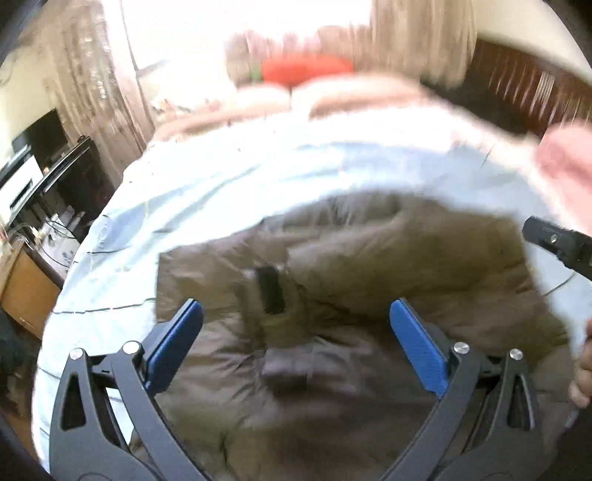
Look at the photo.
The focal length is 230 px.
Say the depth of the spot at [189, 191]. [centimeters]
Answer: Looks like 46.8cm.
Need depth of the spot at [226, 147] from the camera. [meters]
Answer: 0.647m from the camera.
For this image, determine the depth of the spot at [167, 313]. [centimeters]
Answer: About 21.4cm.
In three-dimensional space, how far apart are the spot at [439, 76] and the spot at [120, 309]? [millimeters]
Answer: Estimated: 1750mm.
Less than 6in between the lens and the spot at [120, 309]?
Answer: no
